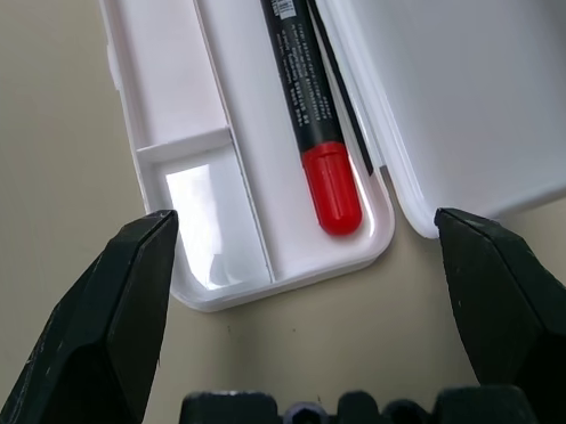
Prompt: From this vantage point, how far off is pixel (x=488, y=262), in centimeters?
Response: 9.2 centimeters

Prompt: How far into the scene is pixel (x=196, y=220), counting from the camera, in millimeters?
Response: 168 millimeters

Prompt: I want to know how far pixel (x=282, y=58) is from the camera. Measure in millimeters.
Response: 172 millimeters

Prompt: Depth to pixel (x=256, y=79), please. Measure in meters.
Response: 0.180 meters

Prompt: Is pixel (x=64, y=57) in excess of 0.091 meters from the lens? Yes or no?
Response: yes

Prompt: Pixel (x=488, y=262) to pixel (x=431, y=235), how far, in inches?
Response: 2.1 inches

